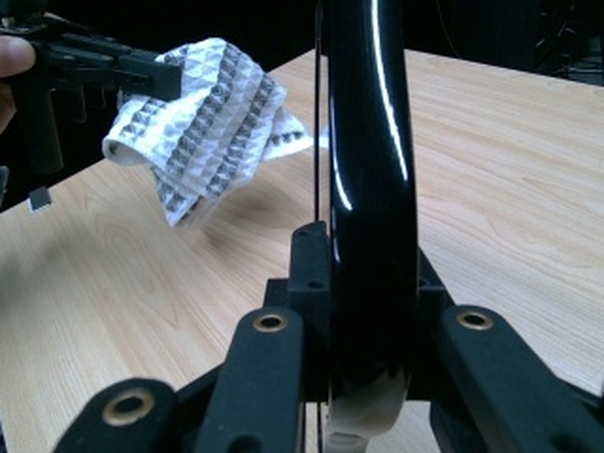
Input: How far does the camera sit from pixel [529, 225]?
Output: 30.7 cm
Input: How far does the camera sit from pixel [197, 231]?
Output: 38.5 cm
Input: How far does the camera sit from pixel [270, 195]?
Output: 40.2 cm
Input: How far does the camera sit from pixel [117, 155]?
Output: 30.3 cm
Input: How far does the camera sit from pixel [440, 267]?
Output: 29.7 cm
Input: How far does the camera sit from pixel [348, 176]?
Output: 6.7 cm
